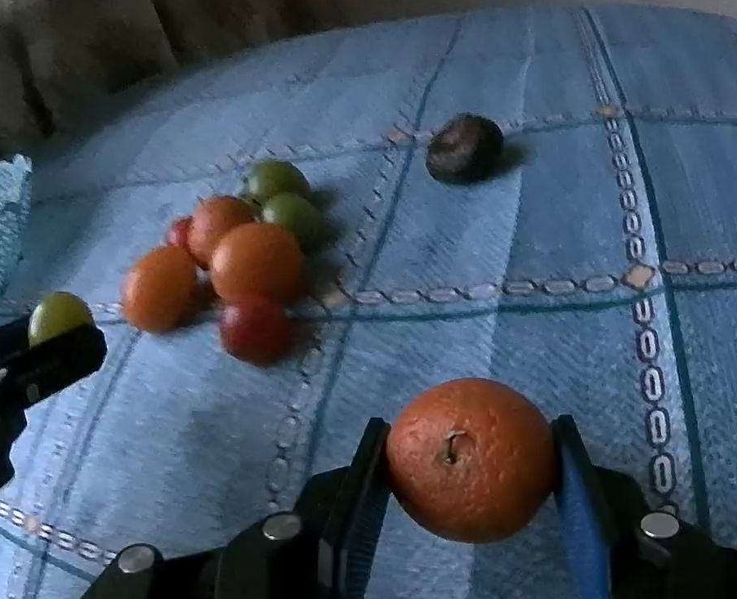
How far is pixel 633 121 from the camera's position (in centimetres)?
23.9

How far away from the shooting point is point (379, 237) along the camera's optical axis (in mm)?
238

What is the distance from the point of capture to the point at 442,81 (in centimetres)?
33.7

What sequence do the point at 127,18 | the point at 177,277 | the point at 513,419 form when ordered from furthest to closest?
the point at 127,18, the point at 177,277, the point at 513,419

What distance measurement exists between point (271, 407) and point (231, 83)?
1.245ft

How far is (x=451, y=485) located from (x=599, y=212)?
0.528ft

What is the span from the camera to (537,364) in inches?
6.51

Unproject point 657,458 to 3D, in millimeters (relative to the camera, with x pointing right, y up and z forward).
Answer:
(85, -49, 128)

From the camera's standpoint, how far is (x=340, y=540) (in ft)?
0.248

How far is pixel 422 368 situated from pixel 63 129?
1.935 ft

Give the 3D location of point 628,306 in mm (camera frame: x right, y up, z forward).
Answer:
(96, -2, 168)

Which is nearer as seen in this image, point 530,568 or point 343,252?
point 530,568

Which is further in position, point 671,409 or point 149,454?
point 149,454

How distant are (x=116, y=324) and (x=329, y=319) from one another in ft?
0.432

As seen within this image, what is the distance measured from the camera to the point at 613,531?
0.067 m

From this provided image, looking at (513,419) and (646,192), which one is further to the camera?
(646,192)

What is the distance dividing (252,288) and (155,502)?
9.7 centimetres

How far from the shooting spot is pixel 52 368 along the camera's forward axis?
0.147 m

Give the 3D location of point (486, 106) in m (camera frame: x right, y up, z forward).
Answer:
(0.071, 0.123, 0.295)

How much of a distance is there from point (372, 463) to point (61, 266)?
12.28 inches

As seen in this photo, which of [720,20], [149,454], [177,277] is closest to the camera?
[149,454]

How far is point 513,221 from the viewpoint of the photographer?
0.712ft

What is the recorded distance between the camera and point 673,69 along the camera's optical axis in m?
0.270
